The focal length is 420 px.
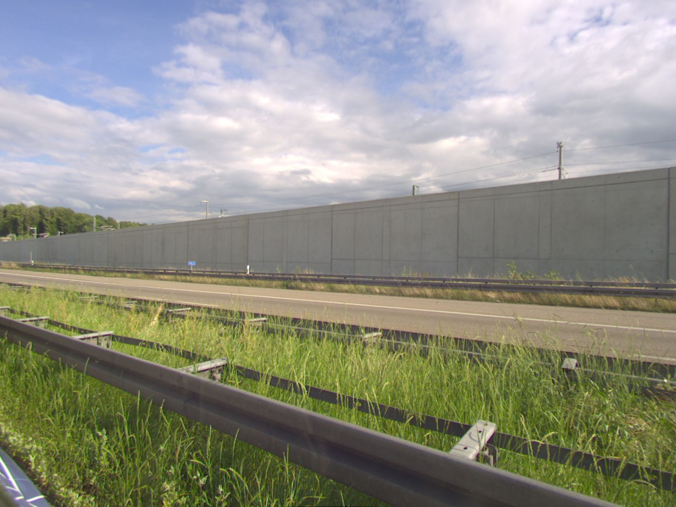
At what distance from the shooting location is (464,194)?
25261 millimetres

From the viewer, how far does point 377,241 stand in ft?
95.6

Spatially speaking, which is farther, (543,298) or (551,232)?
(551,232)

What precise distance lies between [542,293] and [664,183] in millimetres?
8505

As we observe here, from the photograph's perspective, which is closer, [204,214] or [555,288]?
[555,288]

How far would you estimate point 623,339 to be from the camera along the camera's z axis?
8.63 metres

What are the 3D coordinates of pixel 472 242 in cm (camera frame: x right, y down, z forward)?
(796, -65, 2487)

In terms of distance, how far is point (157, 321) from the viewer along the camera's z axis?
7.10 meters

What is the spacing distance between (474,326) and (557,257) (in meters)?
14.1

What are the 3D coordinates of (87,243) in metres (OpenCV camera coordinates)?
(-36.67, -1.44, 61.42)

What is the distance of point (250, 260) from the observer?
37853 millimetres

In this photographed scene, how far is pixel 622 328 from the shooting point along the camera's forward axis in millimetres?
10151

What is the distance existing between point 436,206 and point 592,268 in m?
9.10

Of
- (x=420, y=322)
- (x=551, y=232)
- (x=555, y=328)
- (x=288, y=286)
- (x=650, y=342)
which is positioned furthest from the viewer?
(x=288, y=286)

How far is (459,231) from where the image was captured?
83.4 ft

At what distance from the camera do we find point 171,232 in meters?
46.6

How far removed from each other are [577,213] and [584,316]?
10723mm

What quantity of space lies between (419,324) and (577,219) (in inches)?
597

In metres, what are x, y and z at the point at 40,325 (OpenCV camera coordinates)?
(-3.89, 0.91, 5.49)

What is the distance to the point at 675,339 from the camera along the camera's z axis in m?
8.67

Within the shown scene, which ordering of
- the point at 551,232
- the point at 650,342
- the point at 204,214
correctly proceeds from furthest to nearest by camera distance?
the point at 204,214 > the point at 551,232 > the point at 650,342

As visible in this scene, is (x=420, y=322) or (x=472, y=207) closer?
(x=420, y=322)

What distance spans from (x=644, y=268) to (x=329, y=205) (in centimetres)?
2002
